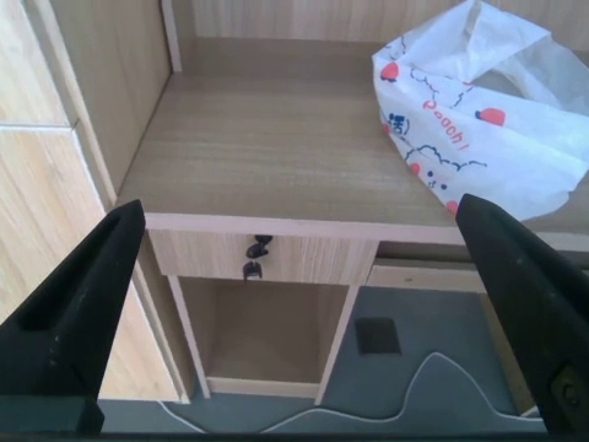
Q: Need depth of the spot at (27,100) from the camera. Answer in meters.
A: It's roughly 0.344 m from the lens.
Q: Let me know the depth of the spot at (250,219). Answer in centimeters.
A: Its depth is about 45.4 cm.
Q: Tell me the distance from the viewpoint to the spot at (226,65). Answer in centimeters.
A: Depth: 67.0 cm.
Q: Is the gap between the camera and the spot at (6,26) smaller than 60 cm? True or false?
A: true
